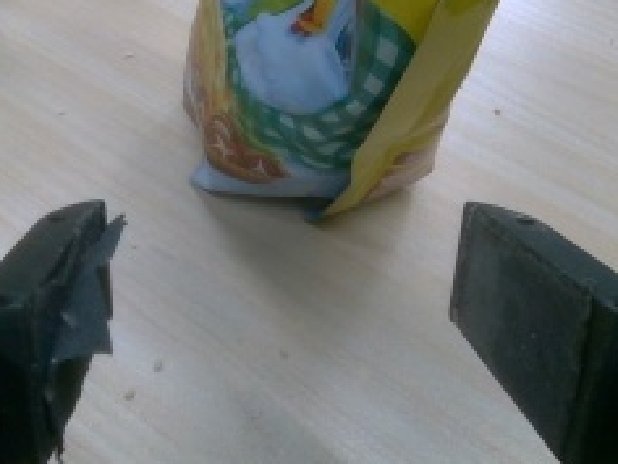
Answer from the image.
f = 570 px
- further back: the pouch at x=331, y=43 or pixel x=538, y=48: pixel x=538, y=48
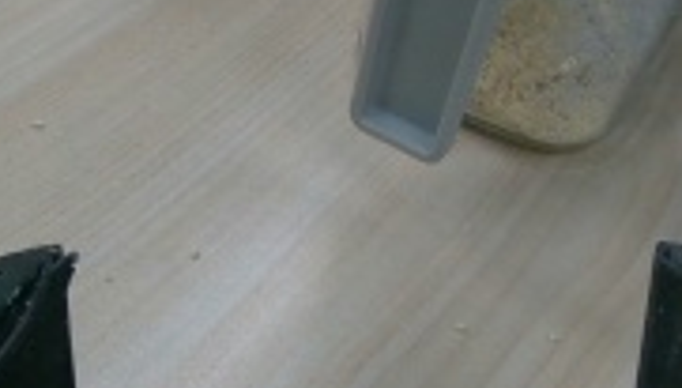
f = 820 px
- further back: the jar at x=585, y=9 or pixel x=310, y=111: pixel x=310, y=111
